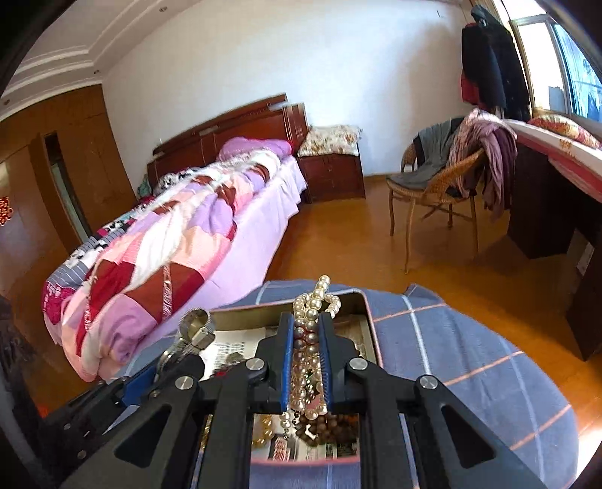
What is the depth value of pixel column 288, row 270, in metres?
around 1.369 metres
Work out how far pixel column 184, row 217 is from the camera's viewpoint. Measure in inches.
around 30.2 inches
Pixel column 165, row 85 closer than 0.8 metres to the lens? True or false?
false
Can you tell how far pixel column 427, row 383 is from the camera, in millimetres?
around 64 millimetres
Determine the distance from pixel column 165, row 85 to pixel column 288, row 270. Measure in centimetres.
around 266.4 centimetres
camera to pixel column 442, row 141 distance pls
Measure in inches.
around 37.7 inches
